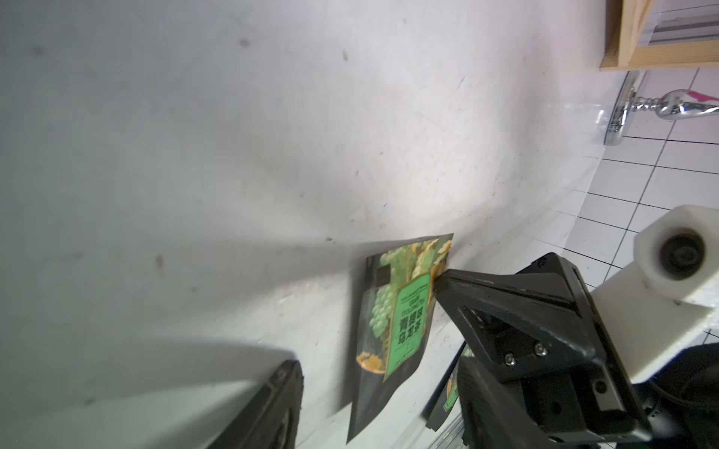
Q1. So how far away from us is the spot at pixel <396, 273> in this picture?
A1. 0.116 m.

Q2. The spot at pixel <618, 388> — depth?
A2. 0.120 m.

Q3. Please tell me the depth of the spot at pixel <503, 374> as seen from the camera.
A3. 0.149 m.

